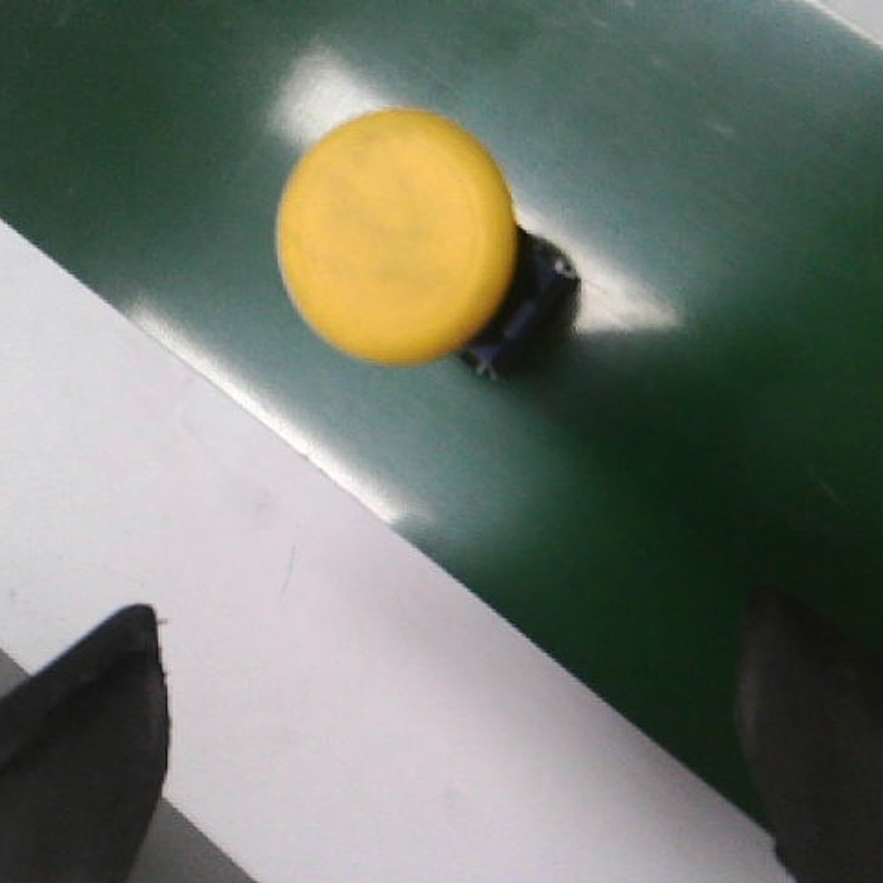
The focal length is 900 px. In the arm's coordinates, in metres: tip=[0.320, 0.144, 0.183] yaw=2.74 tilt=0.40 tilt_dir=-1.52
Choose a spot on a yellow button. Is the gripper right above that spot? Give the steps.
Yellow button: pixel (398, 230)
Where the gripper would land: (542, 553)
Error right in the image ≈ -0.011 m
Error up in the image ≈ 0.059 m
Image right, in the arm's axes = (cos(yaw), sin(yaw)) = (cos(2.74), sin(2.74)) = (-0.920, 0.391)
Image up, in the arm's axes = (-sin(yaw), cos(yaw)) = (-0.391, -0.920)
Move = error right × image right + error up × image up = -0.011 × (-0.920, 0.391) + 0.059 × (-0.391, -0.920) = (-0.013, -0.059) m
New position = tip + move = (0.320, 0.144) + (-0.013, -0.059) = (0.307, 0.085) m
Distance to move = √((-0.013)² + (-0.059)²) = 0.060 m
Lined up (within 0.02 m)? 0.060 ≥ 0.02, so no
